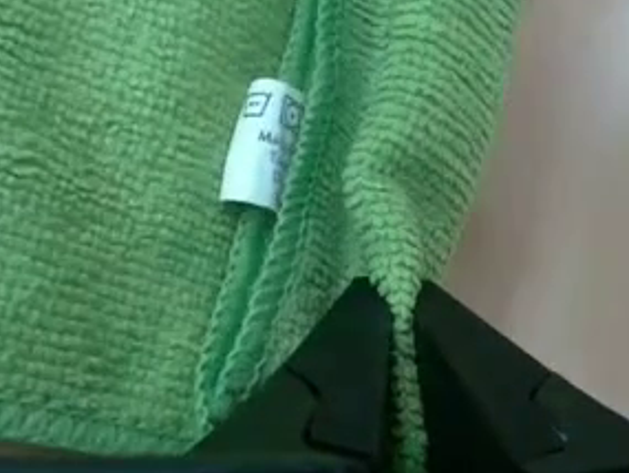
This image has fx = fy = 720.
depth of pixel (316,29)	124 millimetres.
proximity winner pixel (193,186) vs pixel (393,330)	Pixel (393,330).
true distance pixel (307,164) to pixel (217,7)	30 millimetres.
